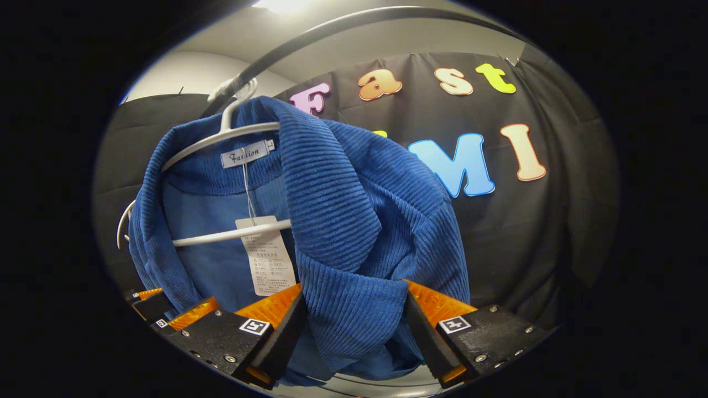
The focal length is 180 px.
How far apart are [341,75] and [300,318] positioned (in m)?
1.13

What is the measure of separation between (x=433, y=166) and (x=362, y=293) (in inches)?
26.83

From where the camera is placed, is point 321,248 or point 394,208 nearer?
point 321,248

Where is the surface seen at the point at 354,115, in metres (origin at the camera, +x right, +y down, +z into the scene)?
(-0.003, -0.469, 0.749)

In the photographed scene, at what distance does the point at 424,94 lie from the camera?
0.63 metres

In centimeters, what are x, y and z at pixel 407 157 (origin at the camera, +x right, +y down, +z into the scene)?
(4.3, -4.2, 13.7)

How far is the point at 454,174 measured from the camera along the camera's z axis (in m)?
0.63

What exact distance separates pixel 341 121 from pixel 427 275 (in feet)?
2.75

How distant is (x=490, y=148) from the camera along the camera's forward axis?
0.55 meters

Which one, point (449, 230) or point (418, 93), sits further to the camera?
point (418, 93)

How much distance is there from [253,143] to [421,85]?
0.87 meters

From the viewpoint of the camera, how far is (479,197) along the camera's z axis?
591mm

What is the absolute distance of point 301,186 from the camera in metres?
0.10

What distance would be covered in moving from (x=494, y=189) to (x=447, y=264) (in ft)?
2.21

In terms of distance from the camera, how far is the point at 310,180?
9.7 cm

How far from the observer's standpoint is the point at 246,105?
0.382 feet

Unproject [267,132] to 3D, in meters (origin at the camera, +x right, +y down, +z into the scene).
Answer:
(-0.078, -0.070, 0.132)

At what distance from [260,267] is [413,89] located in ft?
3.03

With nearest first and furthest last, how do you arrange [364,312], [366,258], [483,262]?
[364,312]
[366,258]
[483,262]

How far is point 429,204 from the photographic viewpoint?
12.2 cm

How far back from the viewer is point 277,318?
74 millimetres

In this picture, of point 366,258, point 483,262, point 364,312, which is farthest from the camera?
point 483,262

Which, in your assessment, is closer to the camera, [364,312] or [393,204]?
[364,312]
